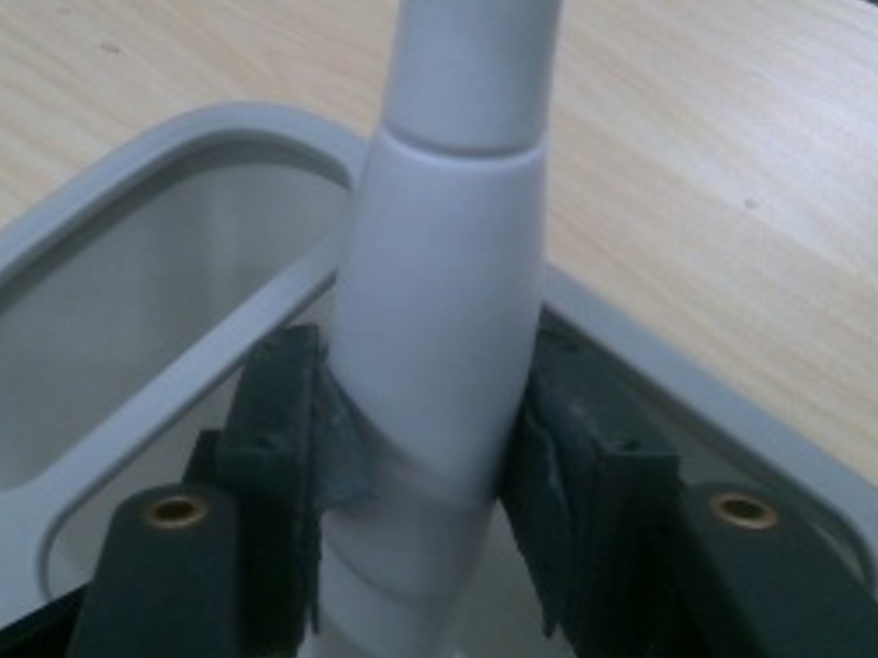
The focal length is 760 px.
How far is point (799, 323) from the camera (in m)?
0.222
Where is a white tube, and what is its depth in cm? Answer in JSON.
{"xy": [442, 260], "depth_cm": 7.7}
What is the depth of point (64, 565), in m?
0.089
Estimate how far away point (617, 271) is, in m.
0.233
